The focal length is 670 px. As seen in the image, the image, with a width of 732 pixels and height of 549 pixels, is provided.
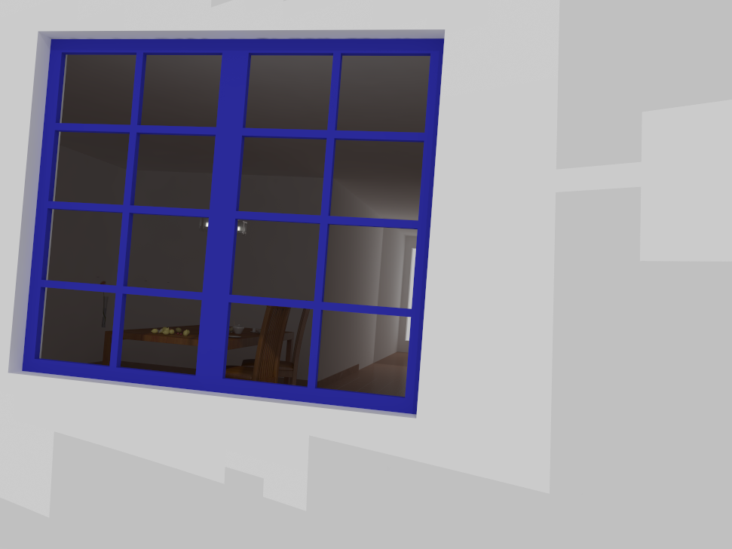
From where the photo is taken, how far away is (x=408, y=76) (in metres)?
4.10

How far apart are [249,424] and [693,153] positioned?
1.86m

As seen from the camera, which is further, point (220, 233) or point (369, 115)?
point (369, 115)

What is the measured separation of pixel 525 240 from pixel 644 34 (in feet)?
2.69

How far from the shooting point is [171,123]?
227 inches

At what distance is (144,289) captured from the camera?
8.99 feet

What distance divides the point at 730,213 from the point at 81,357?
720cm

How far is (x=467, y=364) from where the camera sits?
240cm

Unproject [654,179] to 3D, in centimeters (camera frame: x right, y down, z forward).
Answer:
(99, -33, 231)

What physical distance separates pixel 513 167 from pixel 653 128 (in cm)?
48

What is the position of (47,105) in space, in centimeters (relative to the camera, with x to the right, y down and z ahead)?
(-137, -73, 287)

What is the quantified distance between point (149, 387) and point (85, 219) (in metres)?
5.61

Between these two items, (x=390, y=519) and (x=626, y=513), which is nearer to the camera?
(x=626, y=513)

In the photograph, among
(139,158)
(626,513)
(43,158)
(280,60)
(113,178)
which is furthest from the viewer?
(113,178)

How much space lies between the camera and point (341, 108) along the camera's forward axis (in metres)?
4.93

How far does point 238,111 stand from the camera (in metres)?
2.70

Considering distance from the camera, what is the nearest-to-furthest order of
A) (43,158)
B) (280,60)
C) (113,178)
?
(43,158), (280,60), (113,178)

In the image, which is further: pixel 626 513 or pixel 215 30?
pixel 215 30

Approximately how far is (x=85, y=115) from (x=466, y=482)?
4789mm

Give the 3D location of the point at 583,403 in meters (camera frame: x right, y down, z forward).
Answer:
(0.76, 0.45, 2.32)

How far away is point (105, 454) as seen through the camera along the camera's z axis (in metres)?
2.65

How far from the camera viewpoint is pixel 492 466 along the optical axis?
7.77 feet

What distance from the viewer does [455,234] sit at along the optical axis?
2433 mm
